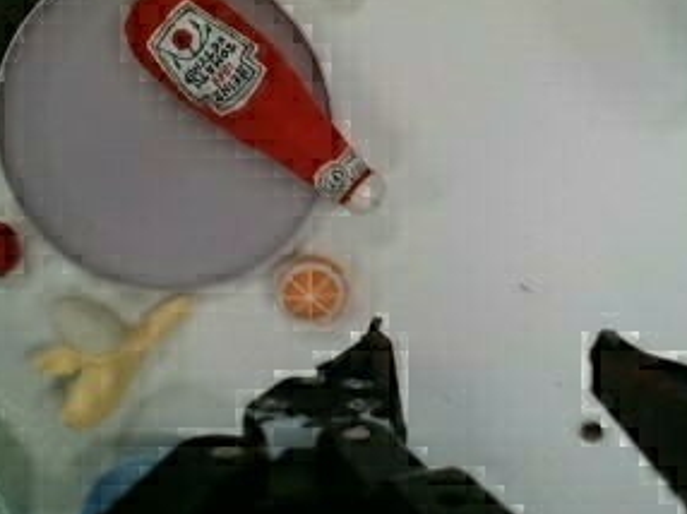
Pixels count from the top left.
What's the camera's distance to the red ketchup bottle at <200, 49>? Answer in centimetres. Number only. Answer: 48.6
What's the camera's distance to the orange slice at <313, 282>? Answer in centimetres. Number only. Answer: 54.6
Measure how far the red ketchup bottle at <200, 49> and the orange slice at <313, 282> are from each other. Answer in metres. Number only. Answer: 0.183
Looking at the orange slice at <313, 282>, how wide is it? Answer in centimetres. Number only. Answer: 5.0
